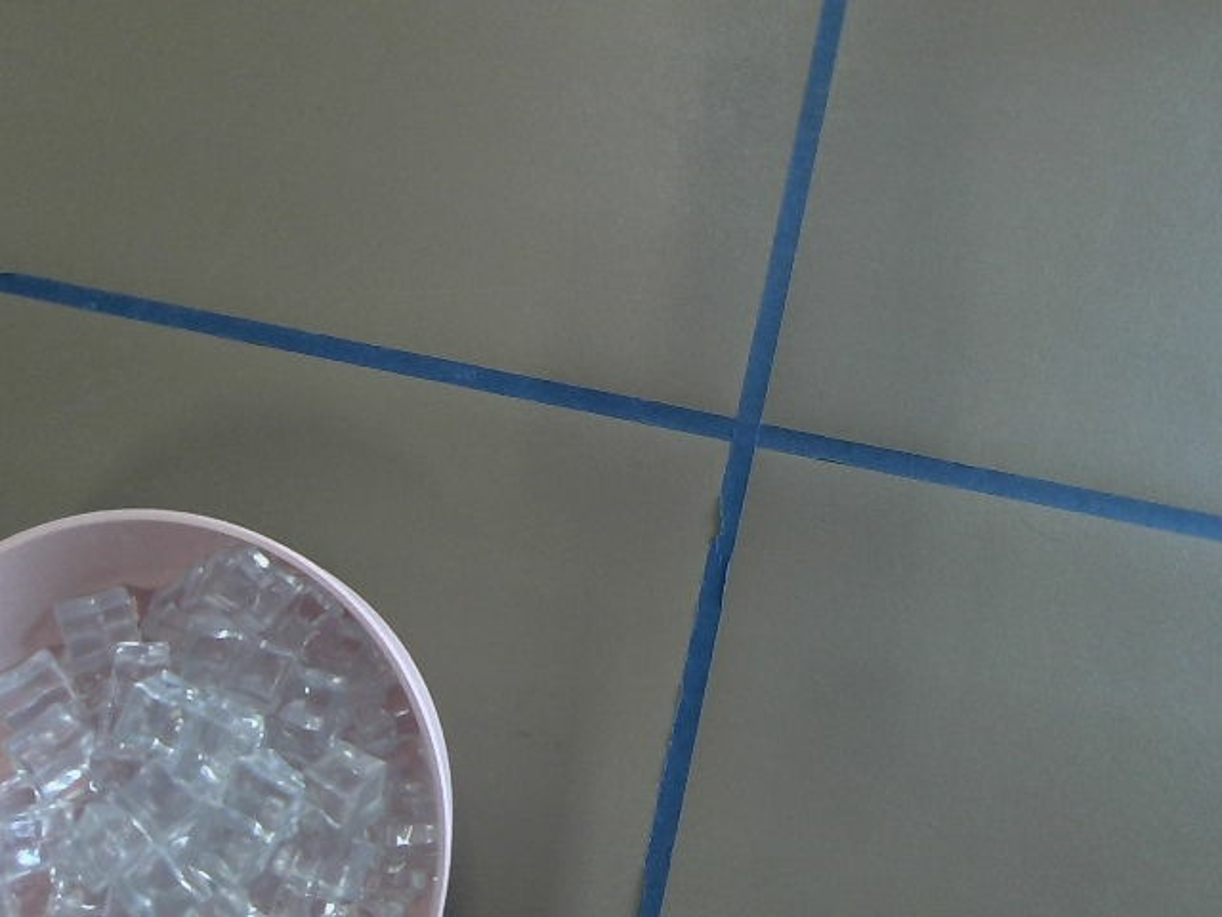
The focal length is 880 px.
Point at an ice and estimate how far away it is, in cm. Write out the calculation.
Location: (31, 686)
Edges: (17, 666), (40, 712)
Apparent size = sqrt((40 - 17)^2 + (712 - 666)^2) = 51 px
Actual size: about 2.0 cm
Depth = focal length * actual size / apparent size = 880 * 2.0 / 51 = 34.5 cm
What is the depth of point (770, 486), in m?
0.365
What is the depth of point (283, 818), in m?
0.302
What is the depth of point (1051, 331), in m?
0.366
